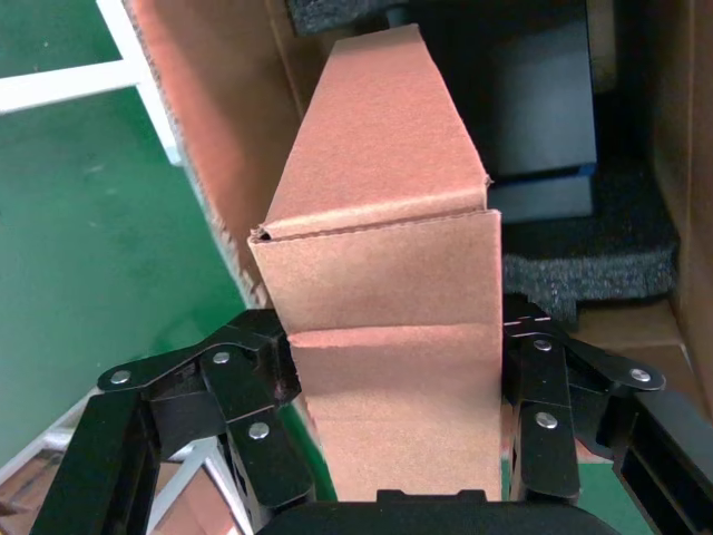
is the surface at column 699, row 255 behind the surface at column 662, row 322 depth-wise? nope
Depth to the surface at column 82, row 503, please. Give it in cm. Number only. 7.8
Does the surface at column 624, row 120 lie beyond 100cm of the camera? nope
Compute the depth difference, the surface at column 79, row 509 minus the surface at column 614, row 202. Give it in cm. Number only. -36.4
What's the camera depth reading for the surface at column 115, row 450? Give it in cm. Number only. 9.0
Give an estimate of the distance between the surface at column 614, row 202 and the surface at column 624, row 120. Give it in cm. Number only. 12.2
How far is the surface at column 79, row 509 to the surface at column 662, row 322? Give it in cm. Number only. 46.2
